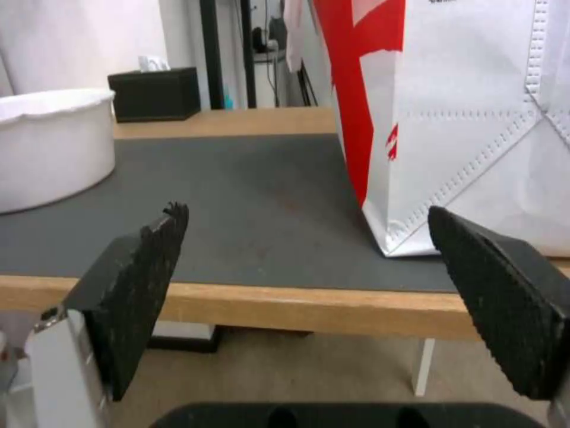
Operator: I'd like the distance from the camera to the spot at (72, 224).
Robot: 36.3 centimetres
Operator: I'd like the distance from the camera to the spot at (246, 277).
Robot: 27.5 centimetres
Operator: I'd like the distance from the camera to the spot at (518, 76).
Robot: 23.0 centimetres
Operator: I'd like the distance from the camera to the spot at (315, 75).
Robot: 297.8 centimetres
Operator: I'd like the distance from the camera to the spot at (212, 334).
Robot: 120.1 centimetres
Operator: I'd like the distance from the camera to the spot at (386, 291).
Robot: 26.2 centimetres
